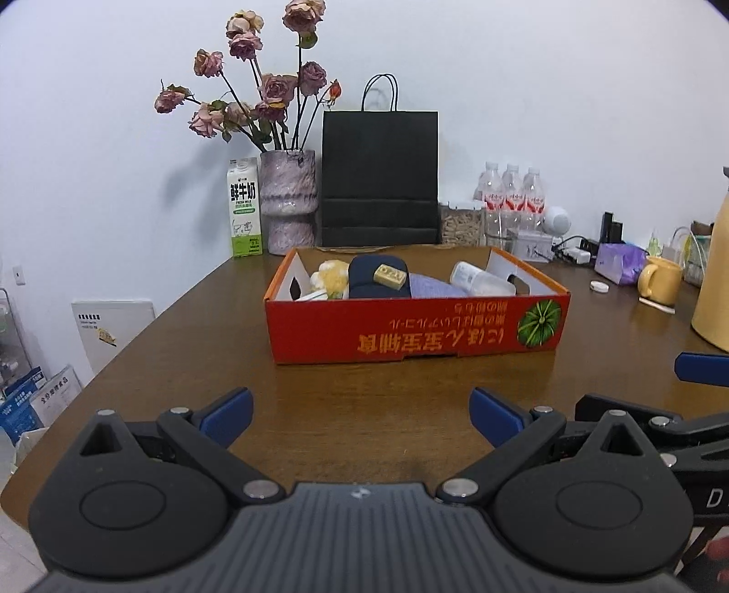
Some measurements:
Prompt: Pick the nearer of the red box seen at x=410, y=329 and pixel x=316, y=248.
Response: red box seen at x=410, y=329

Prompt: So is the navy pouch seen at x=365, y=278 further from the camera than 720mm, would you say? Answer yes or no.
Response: No

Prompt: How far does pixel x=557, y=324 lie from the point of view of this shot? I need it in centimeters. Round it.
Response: 34

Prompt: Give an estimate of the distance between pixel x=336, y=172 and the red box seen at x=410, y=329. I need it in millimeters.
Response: 492

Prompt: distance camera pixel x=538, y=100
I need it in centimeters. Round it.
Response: 70

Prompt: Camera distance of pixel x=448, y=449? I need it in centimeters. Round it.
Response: 23

